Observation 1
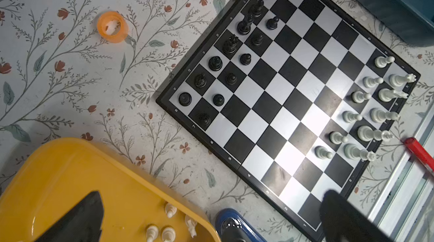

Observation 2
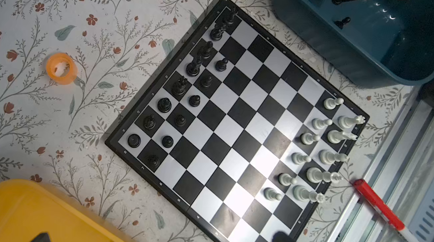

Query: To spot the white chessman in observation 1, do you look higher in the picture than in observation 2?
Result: yes
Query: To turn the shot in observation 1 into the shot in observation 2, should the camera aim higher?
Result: yes
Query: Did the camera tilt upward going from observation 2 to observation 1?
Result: no
